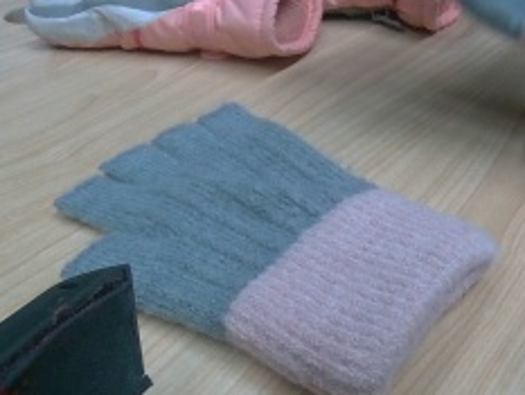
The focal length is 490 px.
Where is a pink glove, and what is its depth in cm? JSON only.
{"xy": [242, 25], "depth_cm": 27.7}
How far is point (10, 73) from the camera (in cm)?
30.3
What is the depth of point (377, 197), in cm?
17.6
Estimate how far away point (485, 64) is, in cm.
30.2
